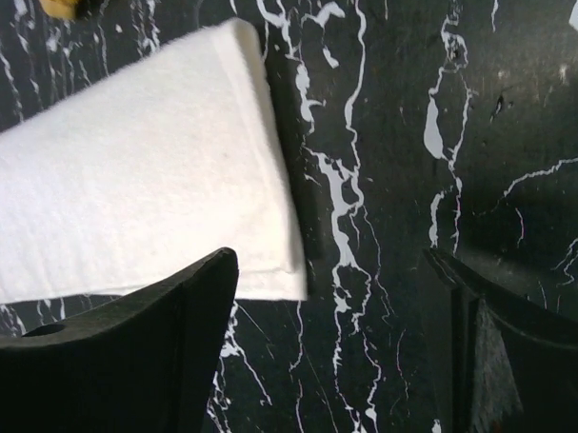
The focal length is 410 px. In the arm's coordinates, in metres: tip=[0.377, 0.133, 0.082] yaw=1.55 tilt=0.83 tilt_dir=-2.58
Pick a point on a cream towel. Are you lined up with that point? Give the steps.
Cream towel: at (133, 181)
Going straight down, the gripper lands at: (398, 219)
Gap right in the picture ≈ -0.196 m
Gap up in the picture ≈ 0.006 m
Picture right, in the arm's axes = (cos(yaw), sin(yaw)) = (cos(1.55), sin(1.55)) = (0.021, 1.000)
Picture up, in the arm's axes = (-sin(yaw), cos(yaw)) = (-1.000, 0.021)
Move = gap right × picture right + gap up × picture up = -0.196 × (0.021, 1.000) + 0.006 × (-1.000, 0.021) = (-0.010, -0.196) m
Target = tip + move = (0.377, 0.133) + (-0.010, -0.196) = (0.367, -0.063) m
Length of the move = √((-0.010)² + (-0.196)²) = 0.196 m
Lined up (within 0.02 m)? 0.196 ≥ 0.02, so no
